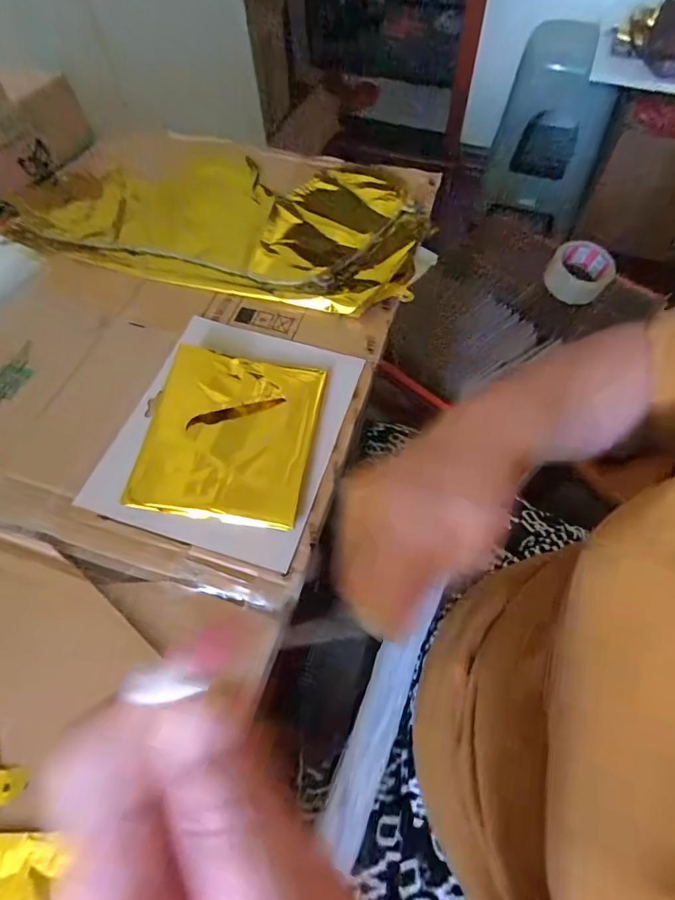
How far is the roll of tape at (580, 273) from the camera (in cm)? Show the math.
Edges: (543, 273), (616, 273)
Physical size: about 12.1 cm
Size in the image = 616 - 543 = 73 px
Focal length: about 430 px
Distance from the camera = focal length * physical size / size in the image = 430 * 12.1 / 73 = 71.3 cm
